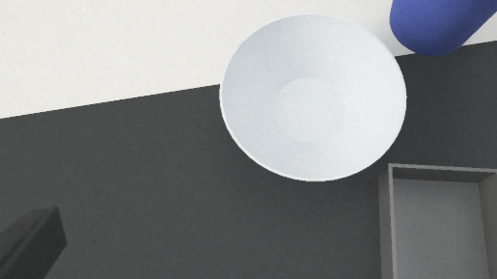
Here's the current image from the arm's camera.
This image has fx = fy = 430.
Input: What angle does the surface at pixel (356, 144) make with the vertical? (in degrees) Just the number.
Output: 49
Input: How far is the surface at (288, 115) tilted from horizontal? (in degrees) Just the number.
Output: 0
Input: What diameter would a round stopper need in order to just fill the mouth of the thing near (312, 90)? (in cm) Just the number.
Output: 9.1
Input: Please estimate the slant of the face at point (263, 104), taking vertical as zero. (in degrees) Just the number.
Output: 51
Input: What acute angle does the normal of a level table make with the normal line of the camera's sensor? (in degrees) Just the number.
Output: 20
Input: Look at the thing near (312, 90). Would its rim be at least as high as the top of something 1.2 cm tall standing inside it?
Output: Yep.
